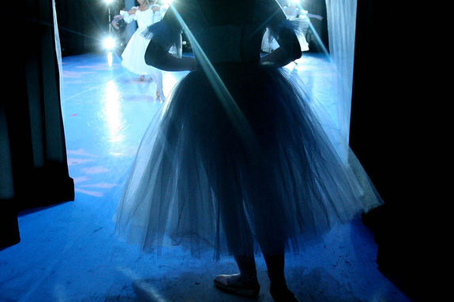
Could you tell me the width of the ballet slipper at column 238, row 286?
about 9 centimeters
